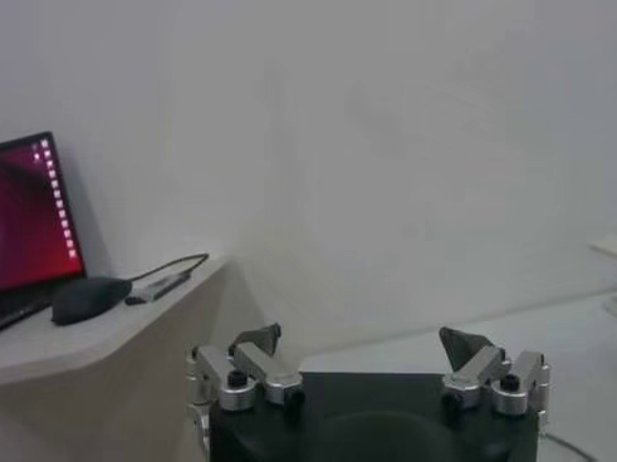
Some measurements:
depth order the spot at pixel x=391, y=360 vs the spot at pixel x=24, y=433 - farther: spot at pixel x=24, y=433
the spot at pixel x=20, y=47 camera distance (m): 0.655
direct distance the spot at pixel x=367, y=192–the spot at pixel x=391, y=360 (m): 0.249
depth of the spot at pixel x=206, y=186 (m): 0.659
